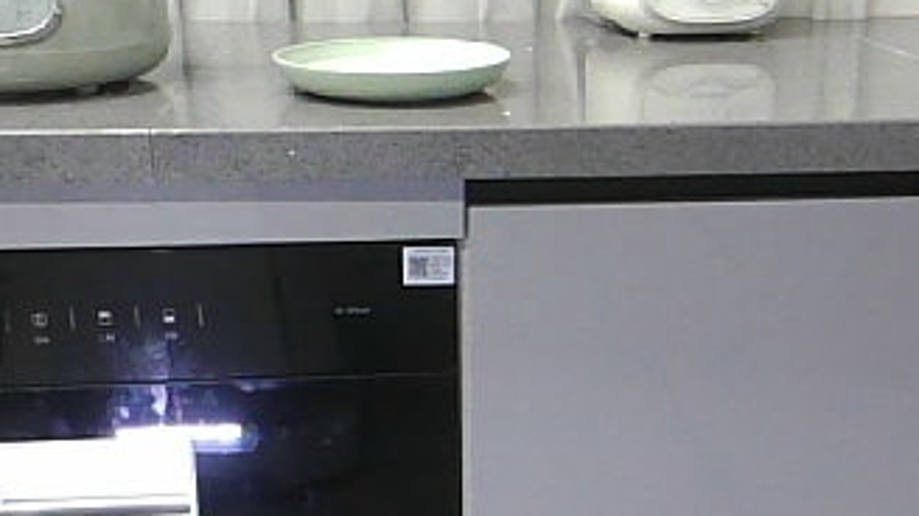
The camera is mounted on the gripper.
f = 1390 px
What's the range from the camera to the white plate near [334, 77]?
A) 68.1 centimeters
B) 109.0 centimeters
B)
